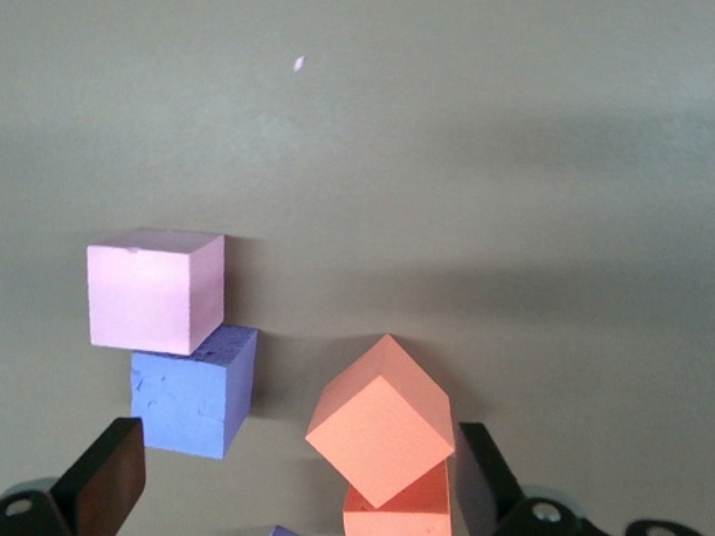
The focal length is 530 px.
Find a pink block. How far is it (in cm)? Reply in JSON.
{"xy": [155, 280], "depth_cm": 29.9}
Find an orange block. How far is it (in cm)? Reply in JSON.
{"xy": [380, 427], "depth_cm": 29.4}
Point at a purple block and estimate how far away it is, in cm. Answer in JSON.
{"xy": [191, 400], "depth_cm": 31.1}
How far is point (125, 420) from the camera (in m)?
0.143
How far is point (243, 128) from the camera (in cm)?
33.4
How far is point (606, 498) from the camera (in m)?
0.349
